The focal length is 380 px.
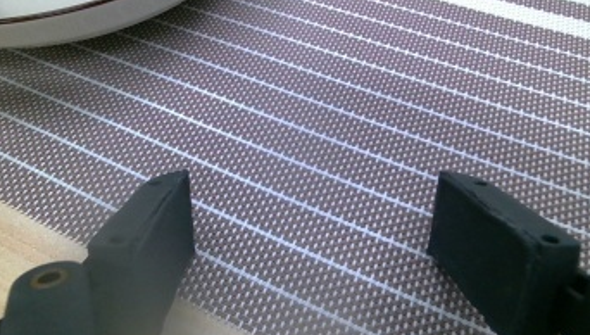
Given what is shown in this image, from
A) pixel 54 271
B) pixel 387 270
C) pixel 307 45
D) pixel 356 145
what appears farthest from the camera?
pixel 307 45

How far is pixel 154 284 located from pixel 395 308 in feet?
0.20

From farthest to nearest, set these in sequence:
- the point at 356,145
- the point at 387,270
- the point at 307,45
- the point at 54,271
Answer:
the point at 307,45 → the point at 356,145 → the point at 387,270 → the point at 54,271

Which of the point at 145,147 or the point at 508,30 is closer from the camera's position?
the point at 145,147

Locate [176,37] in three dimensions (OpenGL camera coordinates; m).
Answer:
(-0.048, 0.052, -0.149)

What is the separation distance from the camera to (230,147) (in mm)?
123

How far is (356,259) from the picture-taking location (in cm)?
10.5

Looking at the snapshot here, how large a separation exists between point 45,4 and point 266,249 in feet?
0.45

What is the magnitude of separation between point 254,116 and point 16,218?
80 mm

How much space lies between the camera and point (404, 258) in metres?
0.11

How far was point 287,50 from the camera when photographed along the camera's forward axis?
14.7 centimetres

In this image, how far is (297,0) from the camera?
0.16 metres

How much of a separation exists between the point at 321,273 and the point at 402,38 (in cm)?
10.1

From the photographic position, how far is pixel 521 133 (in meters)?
0.13

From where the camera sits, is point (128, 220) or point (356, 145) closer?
point (128, 220)

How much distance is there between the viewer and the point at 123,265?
0.200 ft

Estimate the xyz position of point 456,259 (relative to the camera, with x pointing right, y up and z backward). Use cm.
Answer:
(3.5, -2.0, -8.3)

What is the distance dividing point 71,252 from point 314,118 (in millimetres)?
86

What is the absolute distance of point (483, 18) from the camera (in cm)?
16.0

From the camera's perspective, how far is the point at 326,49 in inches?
5.81

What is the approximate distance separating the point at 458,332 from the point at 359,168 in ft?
0.17

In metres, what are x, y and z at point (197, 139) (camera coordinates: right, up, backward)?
(-0.033, 0.009, -0.124)

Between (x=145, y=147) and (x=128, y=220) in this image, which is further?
(x=145, y=147)
